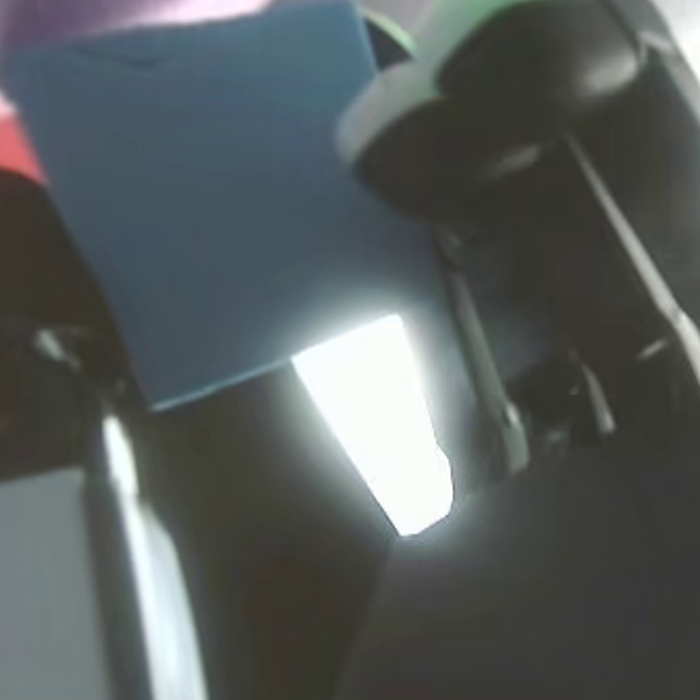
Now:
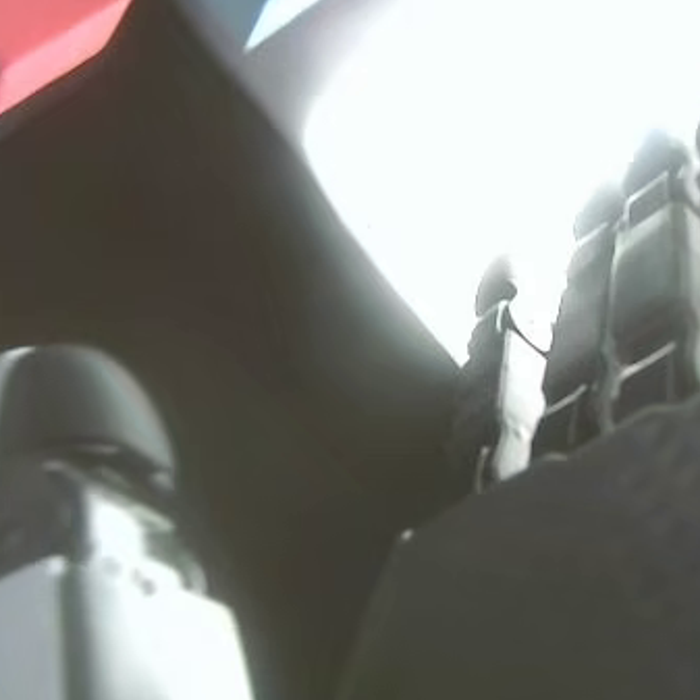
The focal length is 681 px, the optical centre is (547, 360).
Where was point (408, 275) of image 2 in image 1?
[353, 434]
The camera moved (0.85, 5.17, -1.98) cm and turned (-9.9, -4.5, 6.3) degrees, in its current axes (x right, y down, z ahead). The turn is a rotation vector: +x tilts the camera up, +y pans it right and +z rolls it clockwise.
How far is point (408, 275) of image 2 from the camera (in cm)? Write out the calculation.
Same point in image 1: (353, 434)
Lens distortion: small
With the camera's turn undone = (353, 434) rotated by (9.9, 4.5, -6.3) degrees = (413, 333)
Shift in y = 333 − 275 = 58 px
Pixels from centre = 333 − 360 = -27 px
Depth = (focal length × move down − pixels from centre × move ahead) ÷ shift = (681 × 5.17 − (-27) × (-1.98)) ÷ 58 = (3520.77 − 53.46) ÷ 58 = 3467.31 ÷ 58 = 59.8 cm
